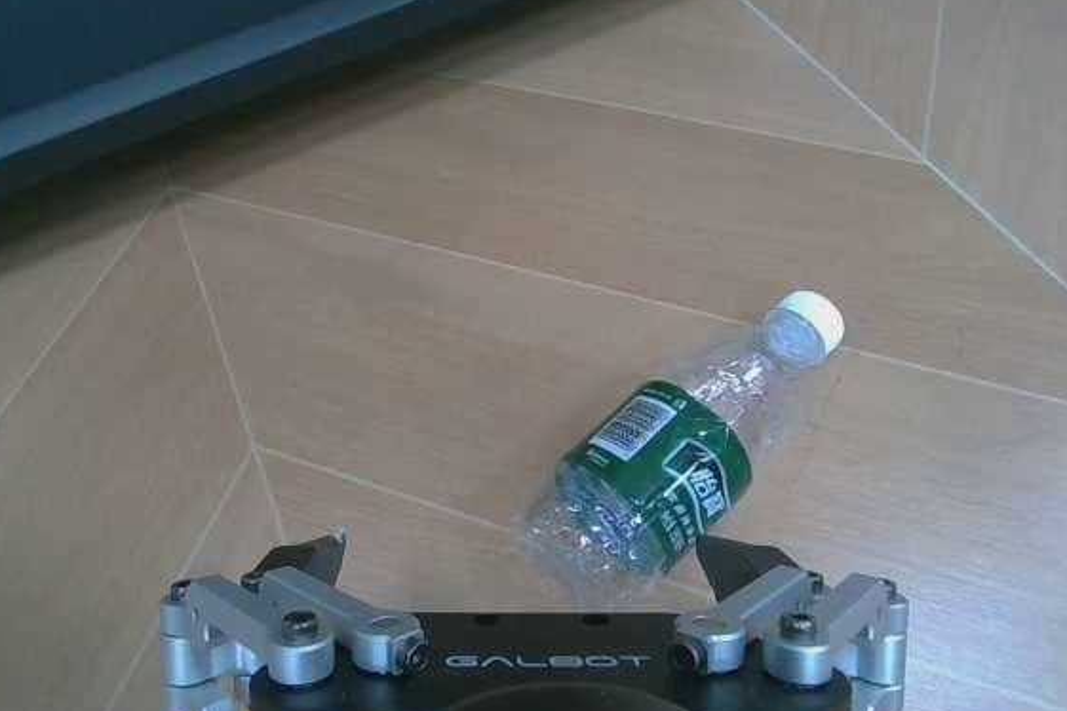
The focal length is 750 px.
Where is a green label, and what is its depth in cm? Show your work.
Pixel: (666, 453)
Endpoints: (614, 414), (720, 516)
Size in pixels = √((720 − 614)² + (516 − 414)²) = 147 px
Actual size ≈ 5.6 cm
Depth = focal length × actual size / size in pixels = 750 × 5.6 / 147 = 28.6 cm
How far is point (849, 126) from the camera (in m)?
0.438
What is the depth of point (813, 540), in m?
0.317
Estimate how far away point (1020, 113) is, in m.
0.431
